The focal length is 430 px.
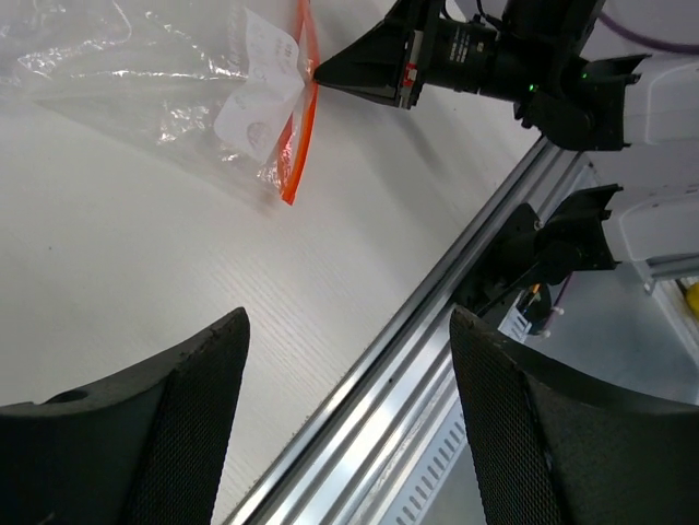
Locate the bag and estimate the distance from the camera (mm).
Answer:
(132, 78), 351 mm

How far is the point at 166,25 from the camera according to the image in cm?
37.7

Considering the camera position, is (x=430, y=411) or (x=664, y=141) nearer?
(x=664, y=141)

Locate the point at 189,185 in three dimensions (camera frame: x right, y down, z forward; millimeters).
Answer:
(-134, -65, 355)

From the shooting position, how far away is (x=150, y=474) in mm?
77

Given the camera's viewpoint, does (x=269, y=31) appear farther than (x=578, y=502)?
Yes

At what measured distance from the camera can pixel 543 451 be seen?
77 mm

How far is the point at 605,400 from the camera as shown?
6.9 cm

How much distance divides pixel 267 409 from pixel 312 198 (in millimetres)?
199

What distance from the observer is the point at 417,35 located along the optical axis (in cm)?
35.1

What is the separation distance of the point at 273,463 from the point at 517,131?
1.804 ft

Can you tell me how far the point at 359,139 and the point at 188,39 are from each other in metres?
0.190

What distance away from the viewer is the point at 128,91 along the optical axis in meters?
0.347

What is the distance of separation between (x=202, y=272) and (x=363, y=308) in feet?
0.518

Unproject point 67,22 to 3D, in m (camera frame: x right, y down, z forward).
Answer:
(-0.225, -0.191, 0.336)

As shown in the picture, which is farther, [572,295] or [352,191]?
[572,295]

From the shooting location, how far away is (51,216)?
30.0cm

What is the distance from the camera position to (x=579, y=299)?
608mm
